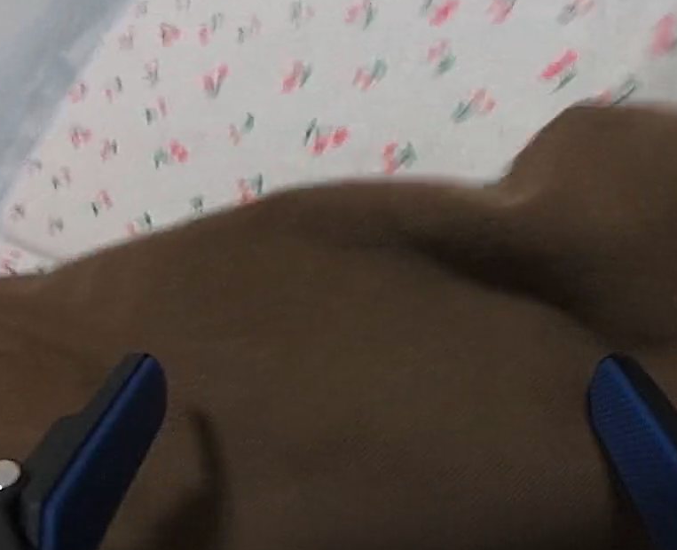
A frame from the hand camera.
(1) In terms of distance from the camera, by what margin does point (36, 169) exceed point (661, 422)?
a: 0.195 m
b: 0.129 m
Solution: a: 0.195 m
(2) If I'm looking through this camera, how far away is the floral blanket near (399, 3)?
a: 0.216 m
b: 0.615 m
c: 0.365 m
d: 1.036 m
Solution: a: 0.216 m
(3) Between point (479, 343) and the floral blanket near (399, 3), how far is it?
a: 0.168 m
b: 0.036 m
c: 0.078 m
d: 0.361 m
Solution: a: 0.168 m
